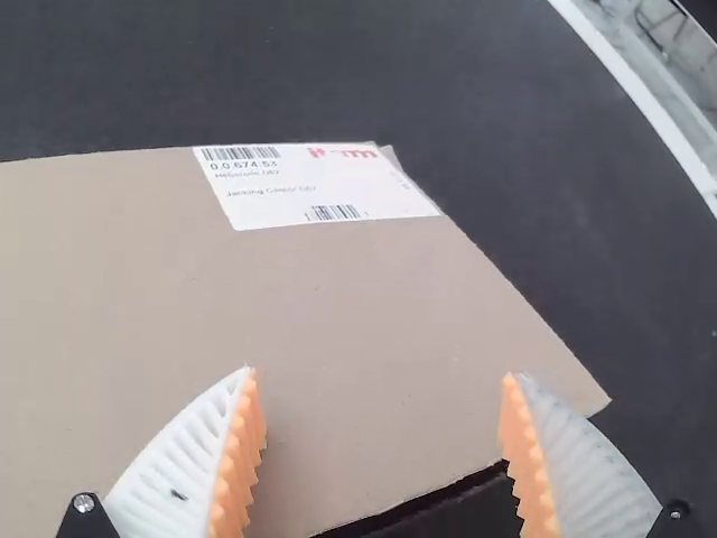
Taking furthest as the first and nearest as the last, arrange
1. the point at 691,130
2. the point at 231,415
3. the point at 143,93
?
the point at 691,130, the point at 143,93, the point at 231,415

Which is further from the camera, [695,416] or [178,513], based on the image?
[695,416]

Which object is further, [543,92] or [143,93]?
[543,92]

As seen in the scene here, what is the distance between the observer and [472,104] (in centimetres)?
43.7

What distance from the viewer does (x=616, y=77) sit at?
2.069ft

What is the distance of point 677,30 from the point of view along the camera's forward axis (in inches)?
133.60

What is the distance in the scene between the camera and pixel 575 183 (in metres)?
0.449

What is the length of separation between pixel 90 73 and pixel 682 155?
59.5 cm

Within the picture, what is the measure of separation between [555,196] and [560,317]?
107 millimetres

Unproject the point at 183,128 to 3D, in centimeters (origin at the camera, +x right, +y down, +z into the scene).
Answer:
(-10.6, -7.9, 29.8)

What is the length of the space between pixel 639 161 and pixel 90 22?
48.1cm

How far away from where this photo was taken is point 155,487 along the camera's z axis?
0.082 metres

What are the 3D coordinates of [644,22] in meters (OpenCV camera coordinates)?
(1.728, -1.720, 3.460)

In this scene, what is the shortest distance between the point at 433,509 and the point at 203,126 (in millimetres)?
221

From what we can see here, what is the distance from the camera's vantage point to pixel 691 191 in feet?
1.864

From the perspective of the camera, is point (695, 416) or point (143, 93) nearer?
point (143, 93)

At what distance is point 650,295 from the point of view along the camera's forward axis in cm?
42.3

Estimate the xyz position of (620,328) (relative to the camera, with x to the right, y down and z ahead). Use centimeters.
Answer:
(15.4, 3.2, 38.3)

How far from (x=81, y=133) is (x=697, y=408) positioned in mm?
427

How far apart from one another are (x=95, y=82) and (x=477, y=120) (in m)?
0.266

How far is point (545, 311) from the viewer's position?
355 mm

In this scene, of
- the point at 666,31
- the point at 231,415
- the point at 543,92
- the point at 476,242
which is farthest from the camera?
the point at 666,31

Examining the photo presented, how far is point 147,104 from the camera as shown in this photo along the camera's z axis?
295 mm
